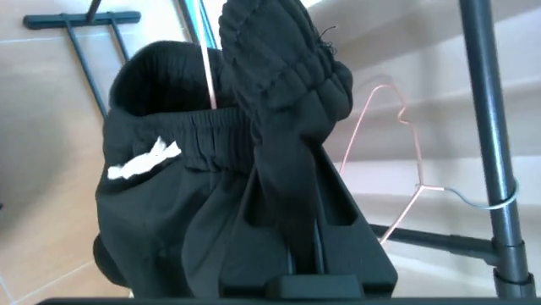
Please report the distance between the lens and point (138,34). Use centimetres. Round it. 115 centimetres
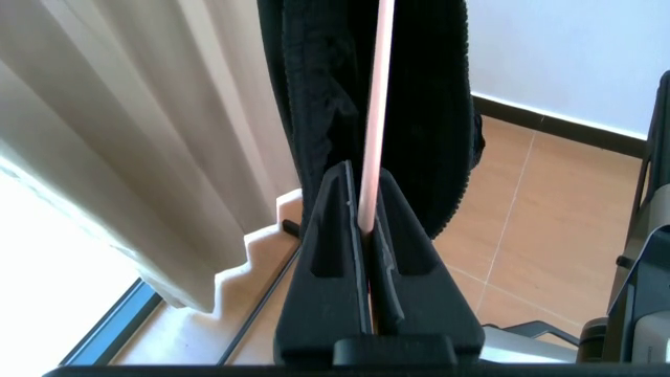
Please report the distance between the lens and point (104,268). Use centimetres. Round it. 108 centimetres
